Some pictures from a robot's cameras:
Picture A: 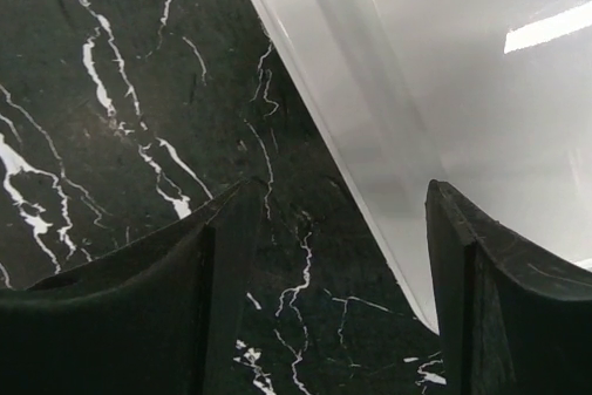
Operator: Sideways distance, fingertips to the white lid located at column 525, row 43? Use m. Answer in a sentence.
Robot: I'd say 0.055 m to the right.
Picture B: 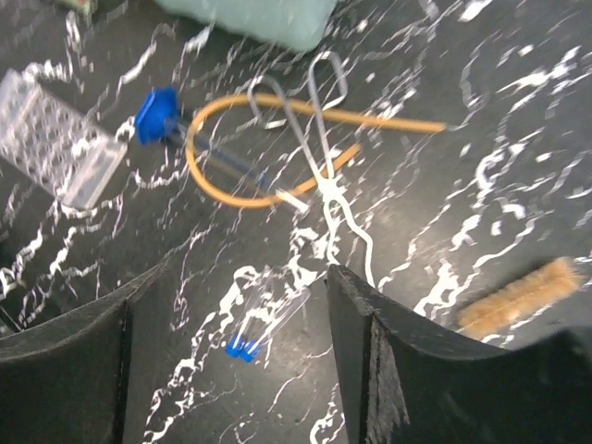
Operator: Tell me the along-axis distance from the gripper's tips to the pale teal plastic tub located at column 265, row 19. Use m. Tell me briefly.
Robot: Roughly 0.264 m ahead of the tips.
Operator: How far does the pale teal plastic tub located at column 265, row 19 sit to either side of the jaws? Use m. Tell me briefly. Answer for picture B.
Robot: 0.009 m to the right, more or less.
